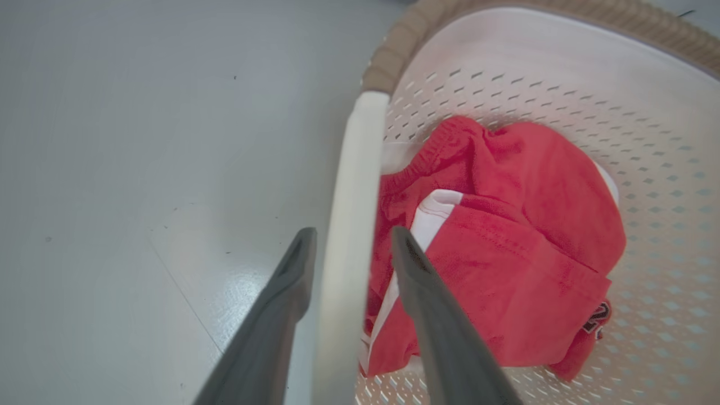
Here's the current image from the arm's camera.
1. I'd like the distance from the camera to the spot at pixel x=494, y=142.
approx. 17.3 cm
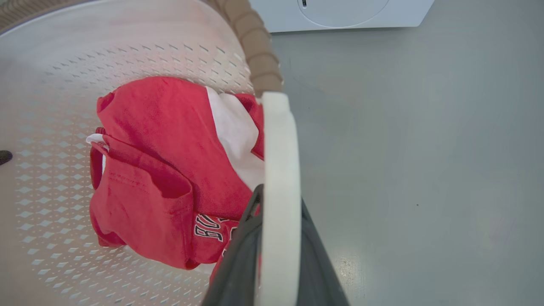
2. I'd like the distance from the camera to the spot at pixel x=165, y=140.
approx. 16.7 cm
